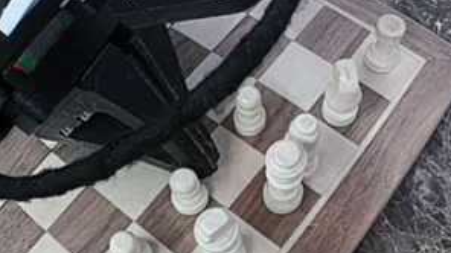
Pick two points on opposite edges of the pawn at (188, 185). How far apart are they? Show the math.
Physical size ≈ 2.1 cm
Opposite edges: (188, 168), (188, 214)
Size in the image = 214 − 168 = 46 px
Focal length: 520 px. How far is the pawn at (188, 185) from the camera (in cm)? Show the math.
Depth = focal length × physical size ÷ size in the image = 520 × 2.1 ÷ 46 = 23.7 cm
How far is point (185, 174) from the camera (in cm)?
22.6
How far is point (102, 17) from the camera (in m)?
0.18
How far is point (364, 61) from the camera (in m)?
0.25
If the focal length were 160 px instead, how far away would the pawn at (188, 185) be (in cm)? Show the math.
Depth = focal length × physical size ÷ size in the image = 160 × 2.1 ÷ 46 = 7.3 cm
